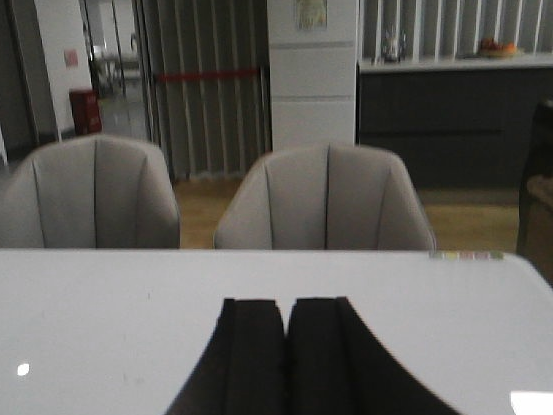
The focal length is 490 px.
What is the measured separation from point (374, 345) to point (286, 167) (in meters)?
1.047

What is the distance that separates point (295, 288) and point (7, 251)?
0.618 meters

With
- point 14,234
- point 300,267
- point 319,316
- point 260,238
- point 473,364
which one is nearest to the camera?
point 319,316

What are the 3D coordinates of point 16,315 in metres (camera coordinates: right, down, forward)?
(-0.411, 0.171, 0.788)

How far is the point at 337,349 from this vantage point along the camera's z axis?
9.7cm

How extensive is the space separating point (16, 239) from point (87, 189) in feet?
0.673

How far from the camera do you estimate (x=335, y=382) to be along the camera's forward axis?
88 millimetres

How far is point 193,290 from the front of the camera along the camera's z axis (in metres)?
0.852

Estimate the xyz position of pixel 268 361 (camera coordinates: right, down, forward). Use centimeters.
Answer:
(-0.1, 2.8, 9.1)

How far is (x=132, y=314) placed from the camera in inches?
30.83

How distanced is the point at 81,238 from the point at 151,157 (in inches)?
11.18

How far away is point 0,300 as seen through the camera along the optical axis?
839mm

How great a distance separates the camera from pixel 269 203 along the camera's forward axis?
44.39 inches

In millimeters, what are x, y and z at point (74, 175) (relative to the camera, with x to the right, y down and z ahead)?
(-524, -83, 1286)

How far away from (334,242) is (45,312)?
2.007ft

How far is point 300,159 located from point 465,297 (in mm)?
489

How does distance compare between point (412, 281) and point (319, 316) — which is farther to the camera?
point (412, 281)

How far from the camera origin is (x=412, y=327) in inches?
28.70

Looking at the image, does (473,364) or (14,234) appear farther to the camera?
(14,234)

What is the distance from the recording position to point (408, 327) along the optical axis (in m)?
0.729

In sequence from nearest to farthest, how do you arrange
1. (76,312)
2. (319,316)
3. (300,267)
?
(319,316) → (76,312) → (300,267)

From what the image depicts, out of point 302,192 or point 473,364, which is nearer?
point 473,364

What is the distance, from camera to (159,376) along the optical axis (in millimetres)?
637
